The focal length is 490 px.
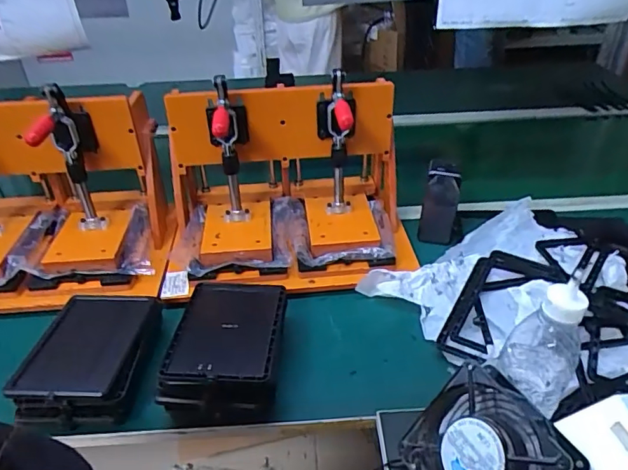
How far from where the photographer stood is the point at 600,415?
41.2 cm

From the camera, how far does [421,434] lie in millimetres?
475

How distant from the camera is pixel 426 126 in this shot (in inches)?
52.11

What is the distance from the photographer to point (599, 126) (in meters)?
1.320

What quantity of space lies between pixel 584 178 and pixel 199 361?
1.336m

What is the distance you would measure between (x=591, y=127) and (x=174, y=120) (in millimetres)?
1133

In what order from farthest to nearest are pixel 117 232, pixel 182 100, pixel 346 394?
pixel 117 232 > pixel 182 100 > pixel 346 394

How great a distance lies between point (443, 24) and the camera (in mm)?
735

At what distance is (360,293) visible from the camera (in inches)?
28.08

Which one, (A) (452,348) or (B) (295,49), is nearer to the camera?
(A) (452,348)

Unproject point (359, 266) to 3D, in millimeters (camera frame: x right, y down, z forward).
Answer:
(67, 47, 732)

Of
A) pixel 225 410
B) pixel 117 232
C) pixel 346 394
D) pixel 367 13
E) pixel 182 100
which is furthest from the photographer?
pixel 367 13

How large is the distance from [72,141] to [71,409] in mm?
361

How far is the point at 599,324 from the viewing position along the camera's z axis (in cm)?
56.8

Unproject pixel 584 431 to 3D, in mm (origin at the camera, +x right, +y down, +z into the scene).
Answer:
(225, 163, 410)

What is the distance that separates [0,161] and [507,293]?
29.66 inches

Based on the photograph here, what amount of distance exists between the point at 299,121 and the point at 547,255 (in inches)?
15.88

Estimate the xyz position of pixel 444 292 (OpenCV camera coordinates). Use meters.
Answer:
(0.184, 0.081, 0.697)

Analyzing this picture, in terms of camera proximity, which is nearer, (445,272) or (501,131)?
(445,272)

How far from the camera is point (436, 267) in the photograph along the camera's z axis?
71.7 centimetres

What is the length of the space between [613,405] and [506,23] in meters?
0.581

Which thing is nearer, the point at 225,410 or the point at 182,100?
the point at 225,410

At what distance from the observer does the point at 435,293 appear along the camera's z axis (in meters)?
0.698
